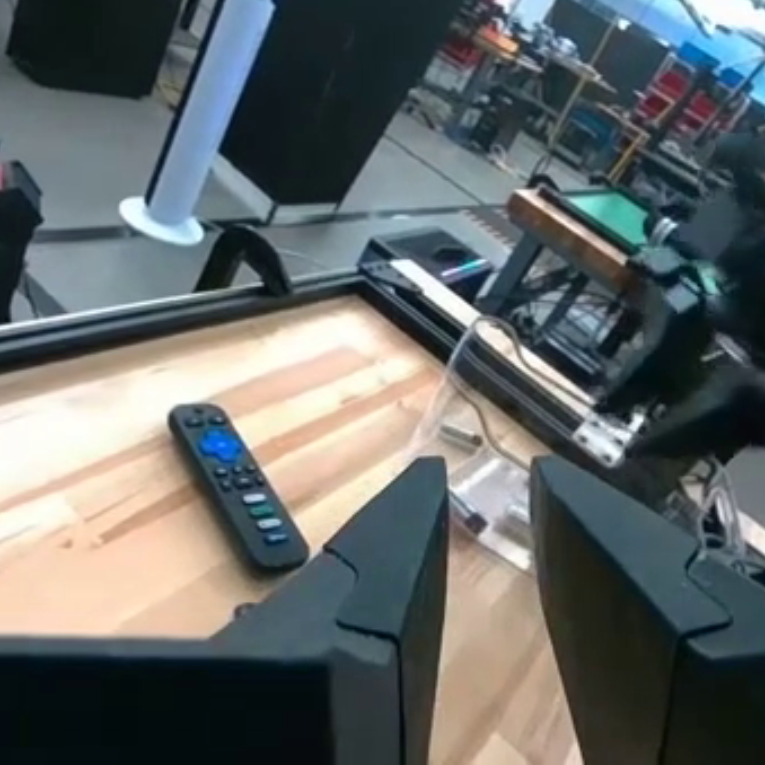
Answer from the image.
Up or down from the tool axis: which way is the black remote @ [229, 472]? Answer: down
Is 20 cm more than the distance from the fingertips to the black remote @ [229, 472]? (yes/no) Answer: no
